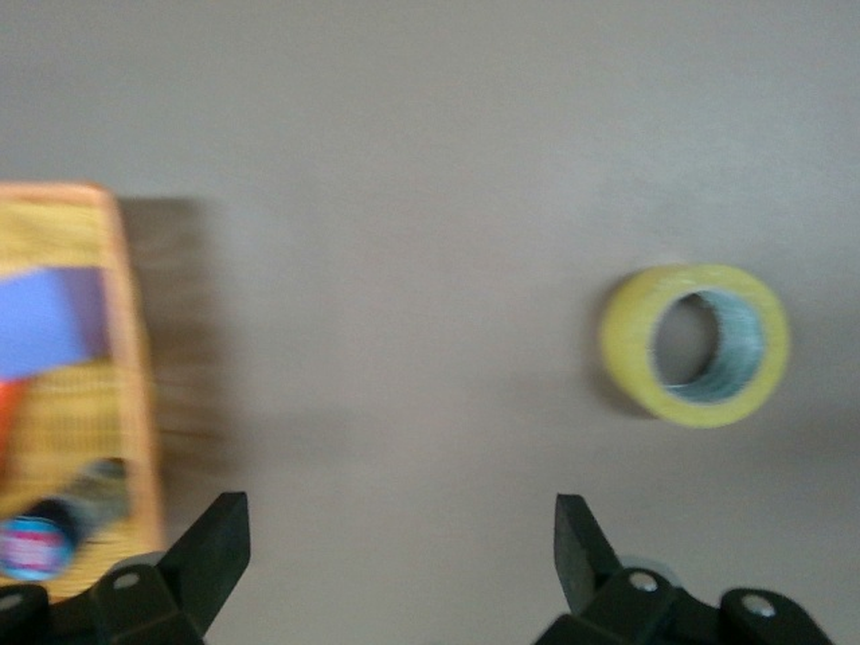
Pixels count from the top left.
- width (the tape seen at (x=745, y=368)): 12.7 cm
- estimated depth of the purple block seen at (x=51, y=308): 31.6 cm
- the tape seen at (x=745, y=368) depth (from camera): 36.6 cm
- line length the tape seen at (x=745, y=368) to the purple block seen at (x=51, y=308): 45.9 cm
